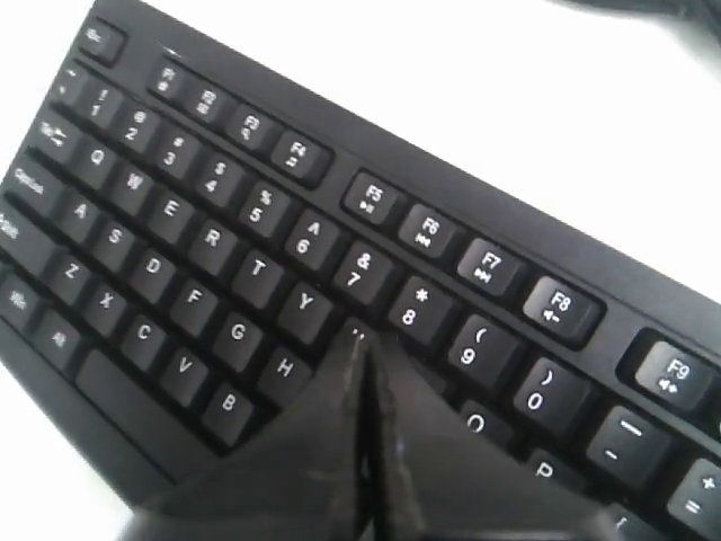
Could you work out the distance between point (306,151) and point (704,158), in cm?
About 11.2 centimetres
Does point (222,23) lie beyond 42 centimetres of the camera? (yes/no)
No
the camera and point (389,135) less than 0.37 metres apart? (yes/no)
Yes
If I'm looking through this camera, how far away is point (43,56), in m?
About 0.239 metres
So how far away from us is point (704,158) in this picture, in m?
About 0.154 metres
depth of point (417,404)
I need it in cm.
About 8.5 centimetres
